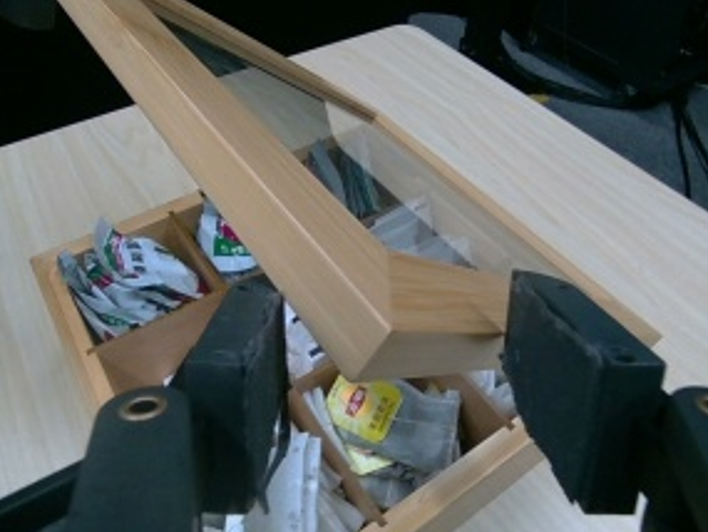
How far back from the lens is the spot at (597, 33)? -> 63.3 inches.
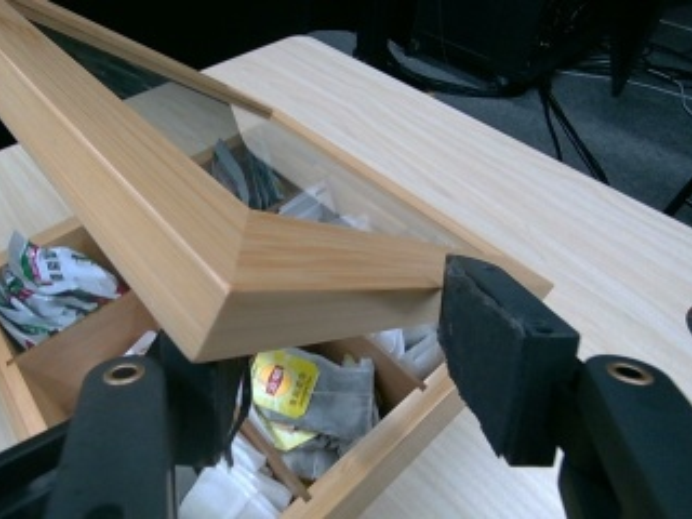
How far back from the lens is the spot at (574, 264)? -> 14.6 inches.
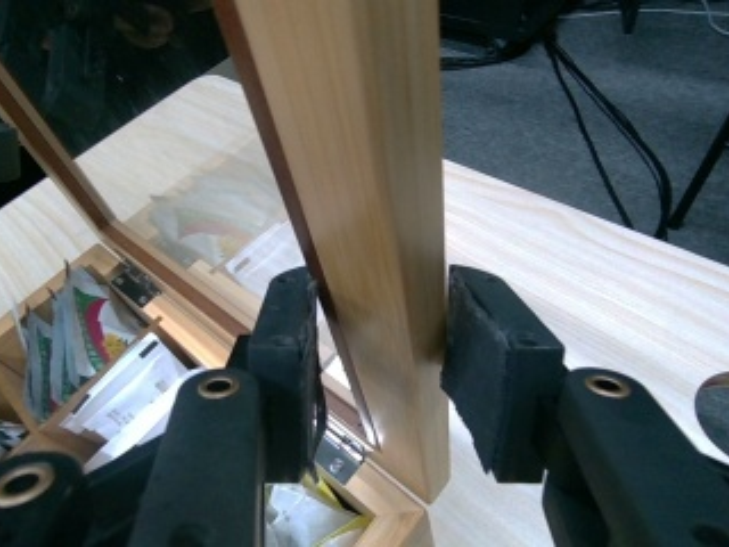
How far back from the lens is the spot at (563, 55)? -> 59.4 inches.
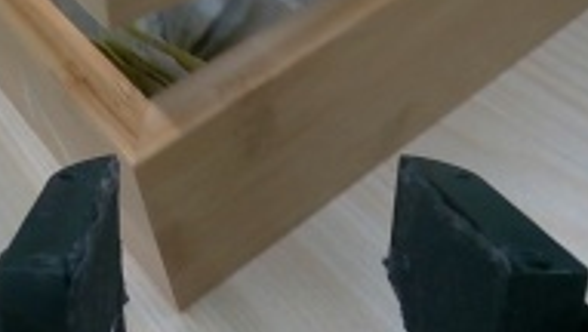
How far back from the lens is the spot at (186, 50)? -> 6.4 inches.
